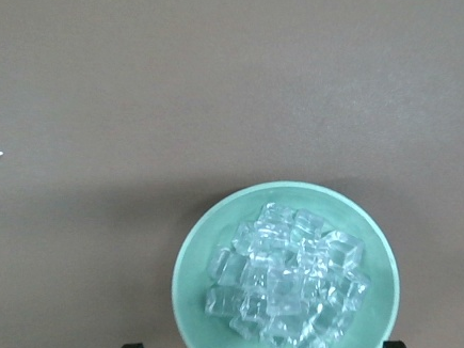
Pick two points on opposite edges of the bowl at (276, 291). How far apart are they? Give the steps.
True size ~ 13.4 cm
Endpoints: (172, 291), (399, 291)
Size in the image = 399 - 172 = 227 px
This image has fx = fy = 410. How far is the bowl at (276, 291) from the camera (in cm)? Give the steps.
Depth = focal length * true size / size in the image = 410 * 13.4 / 227 = 24.2 cm
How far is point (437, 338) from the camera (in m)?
0.303
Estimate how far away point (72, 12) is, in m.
0.273
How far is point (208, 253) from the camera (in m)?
0.266
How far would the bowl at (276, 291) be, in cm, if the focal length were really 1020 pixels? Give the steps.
Depth = focal length * true size / size in the image = 1020 * 13.4 / 227 = 60.2 cm
